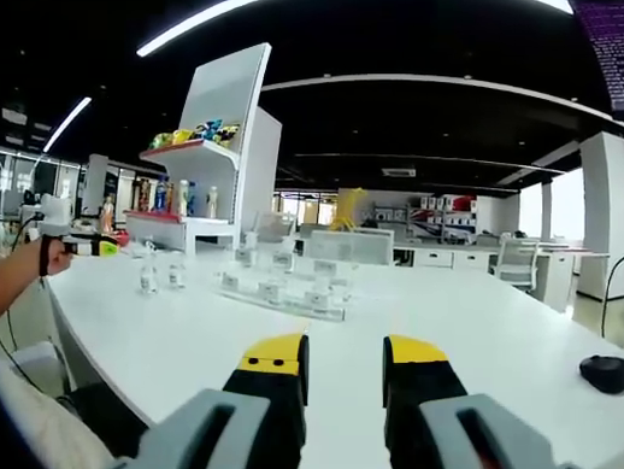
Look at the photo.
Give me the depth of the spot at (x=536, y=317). 1.3 feet
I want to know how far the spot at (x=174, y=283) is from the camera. 1.9 feet
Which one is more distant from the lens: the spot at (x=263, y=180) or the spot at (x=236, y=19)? the spot at (x=263, y=180)
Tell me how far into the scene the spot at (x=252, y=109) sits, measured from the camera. 4.5 feet
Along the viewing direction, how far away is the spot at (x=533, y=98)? 6.7 feet
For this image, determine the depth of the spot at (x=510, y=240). 6.4 feet
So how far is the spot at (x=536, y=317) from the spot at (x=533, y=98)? 11.6 feet
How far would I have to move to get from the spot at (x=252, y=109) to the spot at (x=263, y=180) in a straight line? 7.8 feet
